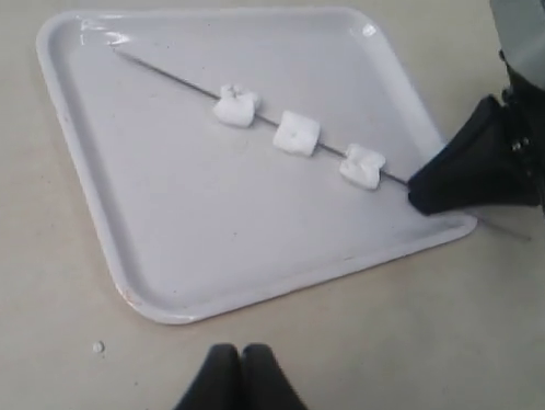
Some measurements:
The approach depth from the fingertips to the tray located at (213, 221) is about 19 cm.
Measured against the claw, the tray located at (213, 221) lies left.
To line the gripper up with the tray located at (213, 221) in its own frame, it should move 1 cm to the left and 3 cm down.
